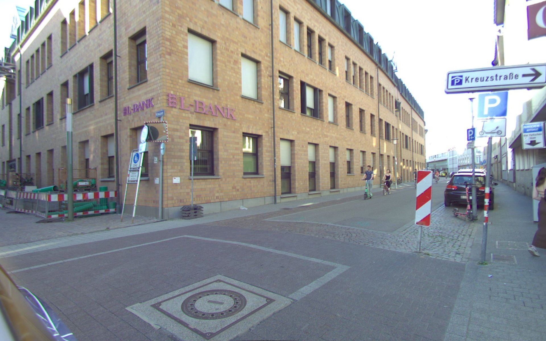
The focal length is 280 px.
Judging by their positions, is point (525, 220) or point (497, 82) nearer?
point (497, 82)

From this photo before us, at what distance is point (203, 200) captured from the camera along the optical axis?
37.9ft

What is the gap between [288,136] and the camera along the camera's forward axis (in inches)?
649

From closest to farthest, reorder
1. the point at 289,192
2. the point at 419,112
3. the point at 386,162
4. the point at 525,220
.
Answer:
the point at 525,220 → the point at 289,192 → the point at 386,162 → the point at 419,112

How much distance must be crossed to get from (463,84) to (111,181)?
13311 mm

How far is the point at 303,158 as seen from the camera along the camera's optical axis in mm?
17657

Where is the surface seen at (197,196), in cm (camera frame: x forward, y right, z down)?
(1132, -283, 105)

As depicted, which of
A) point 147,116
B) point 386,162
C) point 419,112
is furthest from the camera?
point 419,112

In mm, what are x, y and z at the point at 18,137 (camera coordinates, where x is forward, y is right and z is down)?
(25167, -22197, -2758)

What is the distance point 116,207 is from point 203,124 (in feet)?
17.6

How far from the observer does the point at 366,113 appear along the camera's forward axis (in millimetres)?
26703

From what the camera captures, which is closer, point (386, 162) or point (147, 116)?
point (147, 116)

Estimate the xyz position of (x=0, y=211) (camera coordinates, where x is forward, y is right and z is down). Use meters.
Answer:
(14.52, -13.73, 2.11)

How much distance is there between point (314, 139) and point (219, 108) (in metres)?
8.39

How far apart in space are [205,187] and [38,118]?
1838cm

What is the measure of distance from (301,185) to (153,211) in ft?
30.5

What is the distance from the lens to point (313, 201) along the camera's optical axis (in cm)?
1677

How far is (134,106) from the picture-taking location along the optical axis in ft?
38.0

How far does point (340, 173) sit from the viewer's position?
21.7 meters

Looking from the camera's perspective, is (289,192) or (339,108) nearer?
(289,192)

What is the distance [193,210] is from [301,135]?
367 inches

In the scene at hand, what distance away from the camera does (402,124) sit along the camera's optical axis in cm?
4158

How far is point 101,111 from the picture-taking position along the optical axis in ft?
45.1
